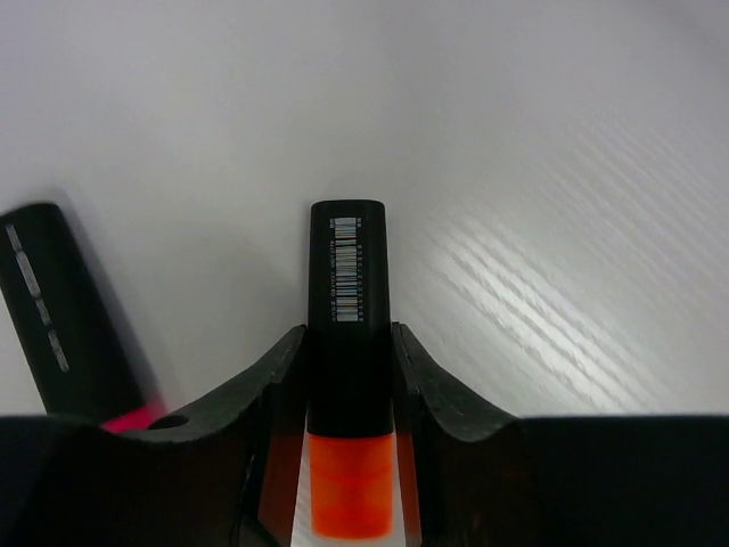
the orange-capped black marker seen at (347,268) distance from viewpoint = 13.9 centimetres
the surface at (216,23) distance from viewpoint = 15.0 centimetres
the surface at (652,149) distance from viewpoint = 15.7 centimetres
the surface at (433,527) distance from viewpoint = 6.7 centimetres
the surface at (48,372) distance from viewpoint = 13.3 centimetres
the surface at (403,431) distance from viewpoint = 9.5 centimetres
